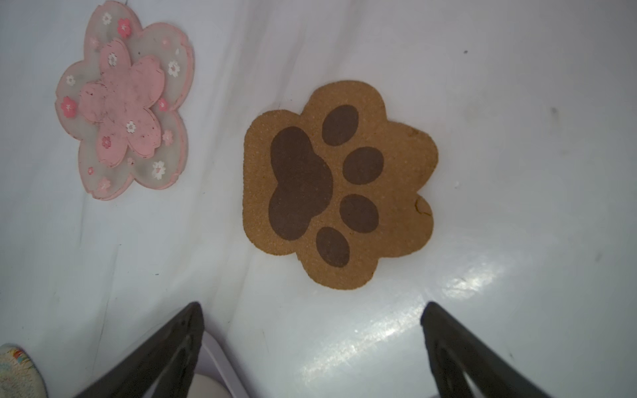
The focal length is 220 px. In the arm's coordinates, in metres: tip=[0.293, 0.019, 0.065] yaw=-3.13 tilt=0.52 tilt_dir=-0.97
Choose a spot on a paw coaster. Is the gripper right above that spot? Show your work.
Paw coaster: at (337, 166)
Going straight down, the gripper lands at: (331, 268)
Error right in the picture ≈ 0.004 m
Error up in the picture ≈ 0.062 m
Picture right, in the arm's axes = (cos(yaw), sin(yaw)) = (cos(-3.13), sin(-3.13)) = (-1.000, -0.012)
Picture up, in the arm's axes = (-sin(yaw), cos(yaw)) = (0.012, -1.000)
Move = error right × picture right + error up × picture up = 0.004 × (-1.000, -0.012) + 0.062 × (0.012, -1.000) = (-0.003, -0.062) m
Target = tip + move = (0.293, 0.019) + (-0.003, -0.062) = (0.290, -0.043) m
Distance to move = √((-0.003)² + (-0.062)²) = 0.062 m
Lined up (within 0.02 m)? 0.062 ≥ 0.02, so no
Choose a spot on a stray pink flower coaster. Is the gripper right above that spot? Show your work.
Stray pink flower coaster: at (122, 92)
Going straight down, the gripper lands at: (331, 268)
Error right in the picture ≈ -0.179 m
Error up in the picture ≈ 0.123 m
Picture right, in the arm's axes = (cos(yaw), sin(yaw)) = (cos(-3.13), sin(-3.13)) = (-1.000, -0.012)
Picture up, in the arm's axes = (-sin(yaw), cos(yaw)) = (0.012, -1.000)
Move = error right × picture right + error up × picture up = -0.179 × (-1.000, -0.012) + 0.123 × (0.012, -1.000) = (0.180, -0.121) m
Target = tip + move = (0.293, 0.019) + (0.180, -0.121) = (0.473, -0.102) m
Distance to move = √(0.180² + (-0.121)²) = 0.217 m
Lined up (within 0.02 m)? 0.217 ≥ 0.02, so no
